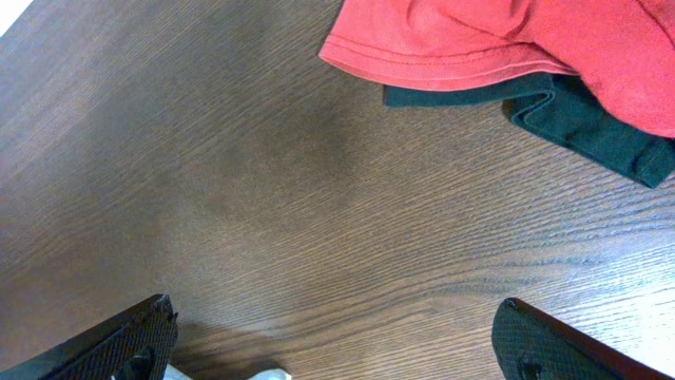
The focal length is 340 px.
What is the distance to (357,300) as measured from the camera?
240 mm

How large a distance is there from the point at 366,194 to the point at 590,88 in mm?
136

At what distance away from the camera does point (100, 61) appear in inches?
13.03

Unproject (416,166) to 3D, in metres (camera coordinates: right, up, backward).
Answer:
(0.053, 0.015, -0.222)

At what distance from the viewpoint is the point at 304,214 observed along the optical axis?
254 millimetres

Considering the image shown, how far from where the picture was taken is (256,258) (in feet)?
0.888

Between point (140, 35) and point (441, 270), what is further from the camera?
point (140, 35)

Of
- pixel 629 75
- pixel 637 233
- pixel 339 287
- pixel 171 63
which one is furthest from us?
pixel 171 63

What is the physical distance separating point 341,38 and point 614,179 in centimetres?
18.3

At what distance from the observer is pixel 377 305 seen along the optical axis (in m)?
0.235

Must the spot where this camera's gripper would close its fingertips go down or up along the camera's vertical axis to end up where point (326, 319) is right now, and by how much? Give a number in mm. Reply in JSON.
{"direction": "down", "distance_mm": 60}

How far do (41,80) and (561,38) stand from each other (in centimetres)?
47.7

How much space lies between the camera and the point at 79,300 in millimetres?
357

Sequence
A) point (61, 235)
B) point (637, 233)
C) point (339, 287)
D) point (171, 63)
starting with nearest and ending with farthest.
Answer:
1. point (637, 233)
2. point (339, 287)
3. point (171, 63)
4. point (61, 235)

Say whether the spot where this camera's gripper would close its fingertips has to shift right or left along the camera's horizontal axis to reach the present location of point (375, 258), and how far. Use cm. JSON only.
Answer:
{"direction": "right", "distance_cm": 2.9}

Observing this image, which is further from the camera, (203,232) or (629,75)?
(203,232)

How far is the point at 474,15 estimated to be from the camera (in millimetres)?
193

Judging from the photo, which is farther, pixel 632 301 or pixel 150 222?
pixel 150 222

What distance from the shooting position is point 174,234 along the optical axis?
0.993ft

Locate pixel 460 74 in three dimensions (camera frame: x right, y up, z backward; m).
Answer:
(0.075, 0.068, -0.202)

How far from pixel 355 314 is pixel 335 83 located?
16.3 centimetres

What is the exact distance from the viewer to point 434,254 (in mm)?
220

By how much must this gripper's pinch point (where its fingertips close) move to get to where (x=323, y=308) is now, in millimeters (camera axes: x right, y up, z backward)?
(-8, -53, -156)

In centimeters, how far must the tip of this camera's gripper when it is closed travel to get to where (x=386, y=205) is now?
14.2

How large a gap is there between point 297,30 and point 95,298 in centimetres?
33.1

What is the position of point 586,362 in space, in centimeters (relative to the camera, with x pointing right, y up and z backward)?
(4.6, -3.2, -6.2)

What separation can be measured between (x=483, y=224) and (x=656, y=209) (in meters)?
0.084
